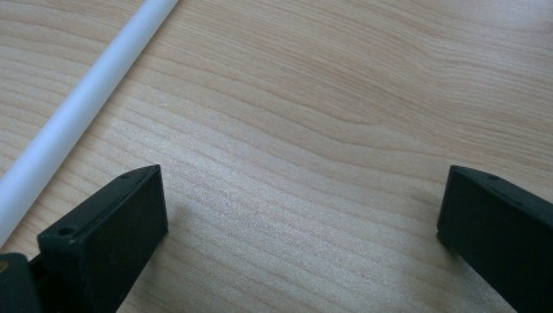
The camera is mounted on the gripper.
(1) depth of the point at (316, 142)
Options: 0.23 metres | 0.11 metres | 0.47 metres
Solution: 0.11 metres
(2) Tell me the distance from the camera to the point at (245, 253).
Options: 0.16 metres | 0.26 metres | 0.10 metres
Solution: 0.10 metres
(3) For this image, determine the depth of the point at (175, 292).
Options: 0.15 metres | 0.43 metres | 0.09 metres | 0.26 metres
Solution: 0.09 metres
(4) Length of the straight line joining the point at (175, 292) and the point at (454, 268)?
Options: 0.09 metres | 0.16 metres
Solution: 0.09 metres
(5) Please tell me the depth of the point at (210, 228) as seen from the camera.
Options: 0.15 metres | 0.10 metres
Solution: 0.10 metres
